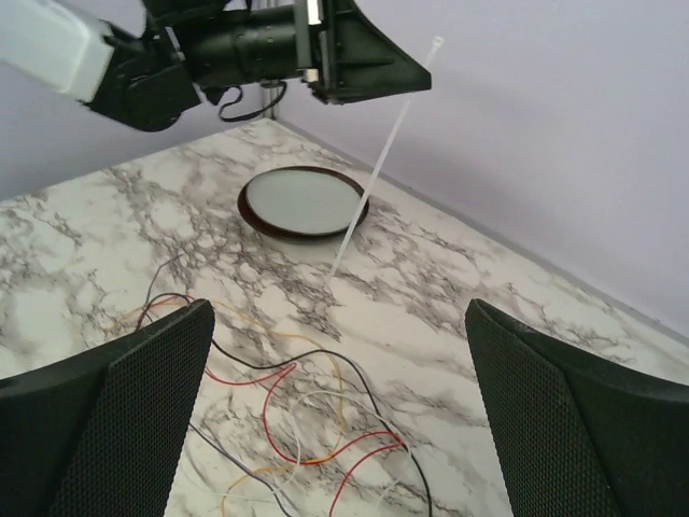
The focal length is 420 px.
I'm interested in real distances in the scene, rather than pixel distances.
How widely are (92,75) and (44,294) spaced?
1.093ft

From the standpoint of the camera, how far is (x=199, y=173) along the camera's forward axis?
0.745 m

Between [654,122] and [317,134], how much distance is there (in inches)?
23.97

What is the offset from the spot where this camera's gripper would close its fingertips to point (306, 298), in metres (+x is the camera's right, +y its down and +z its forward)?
(-0.046, 0.031, 0.391)

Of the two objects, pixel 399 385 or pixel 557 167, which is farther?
pixel 557 167

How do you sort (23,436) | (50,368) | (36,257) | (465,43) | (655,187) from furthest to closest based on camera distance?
(465,43) > (36,257) > (655,187) > (50,368) > (23,436)

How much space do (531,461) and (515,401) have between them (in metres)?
0.015

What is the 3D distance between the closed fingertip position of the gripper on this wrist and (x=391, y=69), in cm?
26.1

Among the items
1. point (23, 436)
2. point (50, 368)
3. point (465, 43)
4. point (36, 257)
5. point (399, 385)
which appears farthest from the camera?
point (465, 43)

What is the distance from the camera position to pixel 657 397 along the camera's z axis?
0.067m

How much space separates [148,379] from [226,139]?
81.7 cm

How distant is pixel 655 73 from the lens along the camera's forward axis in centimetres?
47.1

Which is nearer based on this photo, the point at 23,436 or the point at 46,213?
the point at 23,436

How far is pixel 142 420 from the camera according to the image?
99 millimetres

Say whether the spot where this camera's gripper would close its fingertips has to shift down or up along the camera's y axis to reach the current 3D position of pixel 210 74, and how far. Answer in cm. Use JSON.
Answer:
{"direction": "up", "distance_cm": 17.2}

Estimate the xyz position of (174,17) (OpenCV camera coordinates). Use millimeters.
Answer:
(-130, -184, 318)

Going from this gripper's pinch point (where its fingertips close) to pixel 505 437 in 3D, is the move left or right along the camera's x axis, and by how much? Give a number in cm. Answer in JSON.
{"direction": "right", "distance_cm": 5.0}

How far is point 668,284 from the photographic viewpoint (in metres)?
0.554

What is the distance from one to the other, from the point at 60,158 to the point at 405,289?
61.9 centimetres

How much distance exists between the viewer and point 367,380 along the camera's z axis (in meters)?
0.457

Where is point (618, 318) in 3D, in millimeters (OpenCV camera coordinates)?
(361, 76, 556)

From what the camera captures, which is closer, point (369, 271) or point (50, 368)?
point (50, 368)

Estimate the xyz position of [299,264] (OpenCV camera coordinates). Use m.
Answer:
(-0.065, 0.005, 0.589)

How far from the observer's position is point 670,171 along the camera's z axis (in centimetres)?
50.0

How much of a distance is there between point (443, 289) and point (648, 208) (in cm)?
27.8

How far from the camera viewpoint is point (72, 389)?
0.245 feet

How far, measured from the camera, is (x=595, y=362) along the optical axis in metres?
0.092
